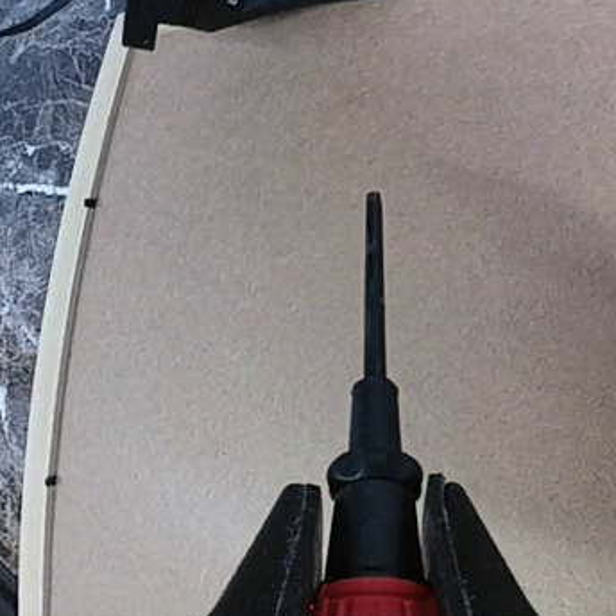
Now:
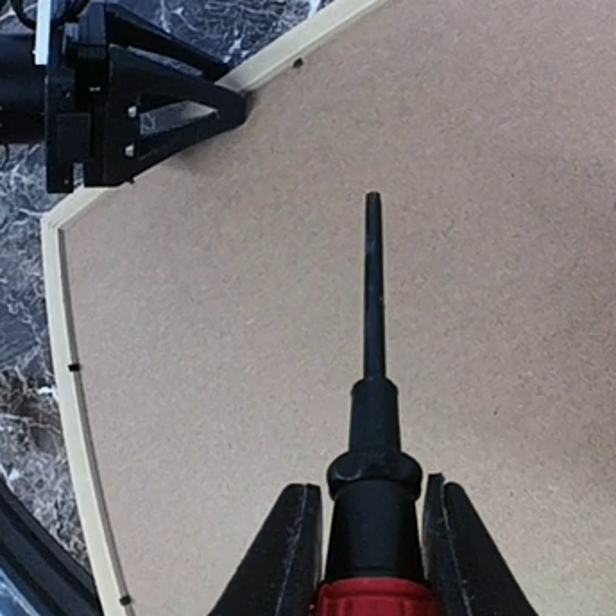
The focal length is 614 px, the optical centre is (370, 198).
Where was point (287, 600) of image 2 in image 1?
on the gripper
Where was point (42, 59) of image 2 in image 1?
moved
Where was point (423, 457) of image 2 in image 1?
hidden
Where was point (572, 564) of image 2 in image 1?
hidden
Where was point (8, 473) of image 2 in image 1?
out of view
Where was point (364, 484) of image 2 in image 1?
on the gripper
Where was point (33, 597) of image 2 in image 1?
out of view
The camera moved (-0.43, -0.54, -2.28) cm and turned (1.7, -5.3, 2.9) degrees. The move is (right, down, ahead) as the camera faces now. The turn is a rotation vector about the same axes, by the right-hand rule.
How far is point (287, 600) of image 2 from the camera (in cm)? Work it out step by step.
Same point in image 1: it moves with the camera, so can't triangulate
Depth by eye ≈ 5.8 cm
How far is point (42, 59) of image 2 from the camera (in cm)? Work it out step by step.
Same point in image 1: it moved, so can't triangulate
Depth by eye ≈ 24.9 cm
